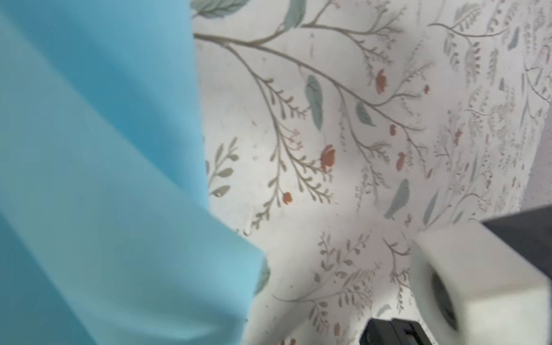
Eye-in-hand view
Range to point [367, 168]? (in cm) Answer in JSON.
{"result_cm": 18.3}

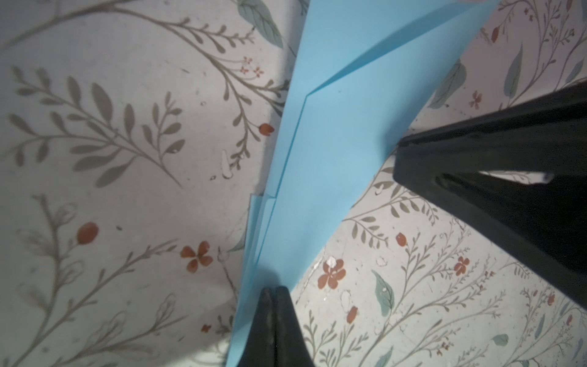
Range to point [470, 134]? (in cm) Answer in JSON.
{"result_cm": 7.6}

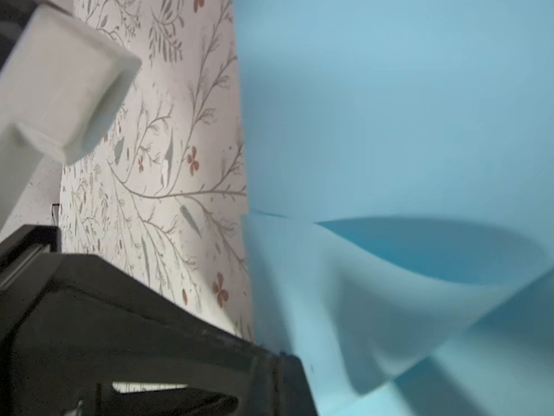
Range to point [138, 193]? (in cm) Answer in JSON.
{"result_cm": 27.1}

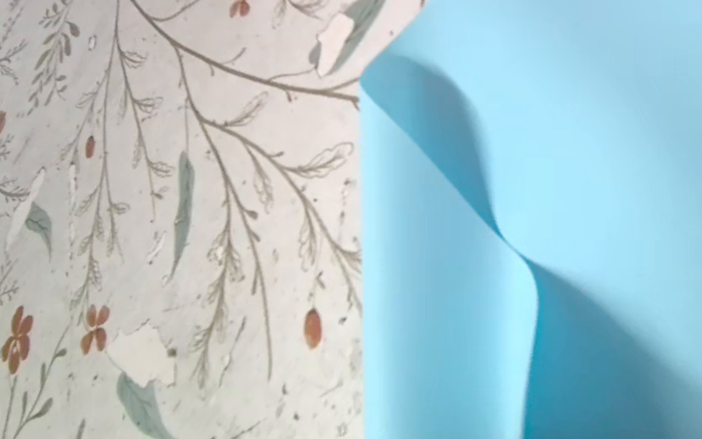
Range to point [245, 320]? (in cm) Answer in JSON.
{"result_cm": 15.9}

